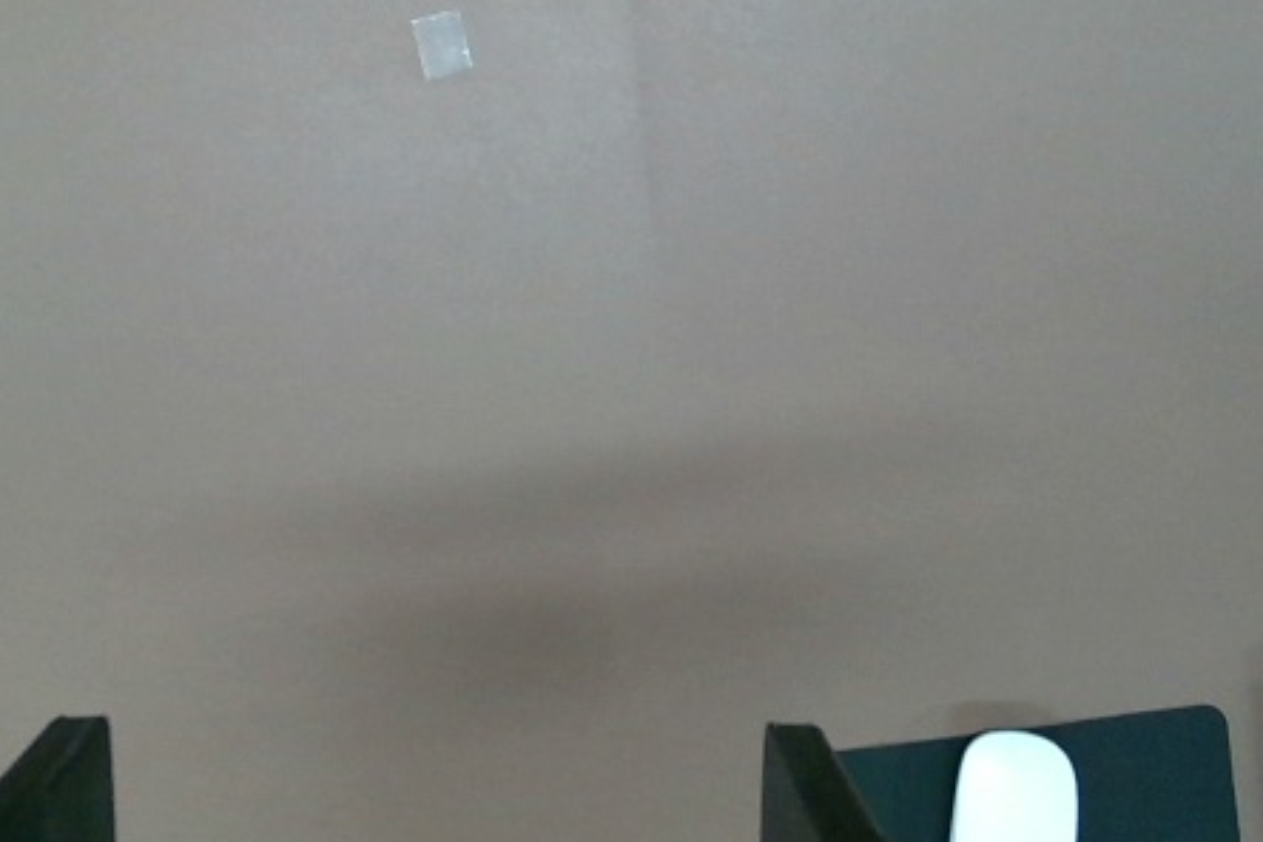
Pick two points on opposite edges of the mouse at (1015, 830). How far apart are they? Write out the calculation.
Real span ≈ 6.0 cm
Edges: (950, 823), (1077, 838)
Apparent span = √((1077 − 950)² + (838 − 823)²) = 128 px
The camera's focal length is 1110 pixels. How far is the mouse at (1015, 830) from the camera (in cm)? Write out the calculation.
Depth = focal length × real span / apparent span = 1110 × 6.0 / 128 = 52.0 cm
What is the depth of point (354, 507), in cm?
55.9
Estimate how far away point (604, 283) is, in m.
0.539
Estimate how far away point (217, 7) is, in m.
0.538
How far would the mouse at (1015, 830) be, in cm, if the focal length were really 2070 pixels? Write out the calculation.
Depth = focal length × real span / apparent span = 2070 × 6.0 / 128 = 97.0 cm
